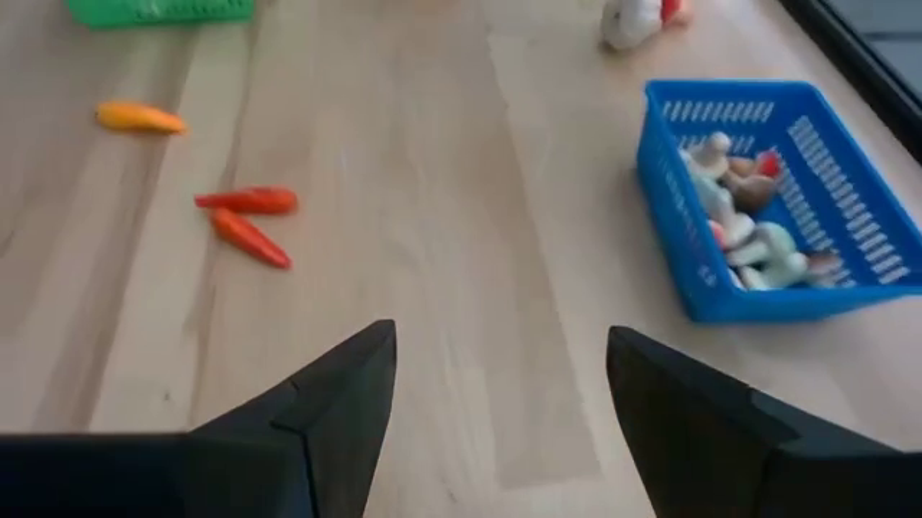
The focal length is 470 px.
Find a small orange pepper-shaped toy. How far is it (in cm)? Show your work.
Location: (120, 114)
Opposite edges: (96, 114), (181, 119)
Apparent size = √((181 - 96)² + (119 - 114)²) = 85 px
True size ≈ 5.3 cm
Depth = focal length × true size / apparent size = 470 × 5.3 / 85 = 29.3 cm
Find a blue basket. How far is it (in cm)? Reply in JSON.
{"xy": [837, 207], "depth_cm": 27.0}
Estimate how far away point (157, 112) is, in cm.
30.9
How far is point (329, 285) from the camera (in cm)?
26.2
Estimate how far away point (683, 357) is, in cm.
8.7
